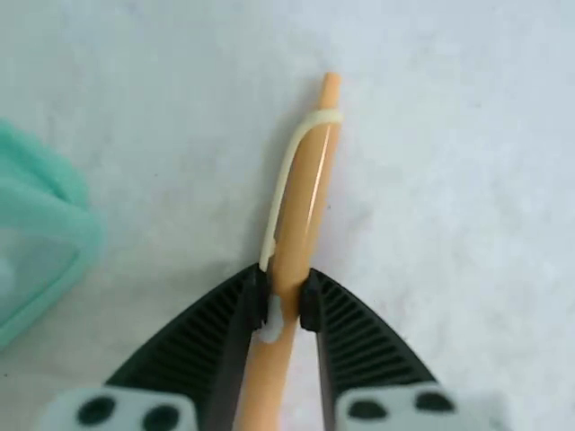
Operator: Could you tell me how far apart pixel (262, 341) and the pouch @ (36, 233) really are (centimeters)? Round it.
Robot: 8 centimeters
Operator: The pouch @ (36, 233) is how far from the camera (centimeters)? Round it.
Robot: 13 centimeters
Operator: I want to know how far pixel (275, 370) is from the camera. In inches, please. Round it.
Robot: 5 inches
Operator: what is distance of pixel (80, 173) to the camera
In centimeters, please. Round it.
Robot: 13 centimeters
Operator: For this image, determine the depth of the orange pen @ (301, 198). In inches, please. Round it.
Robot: 5 inches
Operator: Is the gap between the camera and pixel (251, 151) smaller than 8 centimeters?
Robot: no
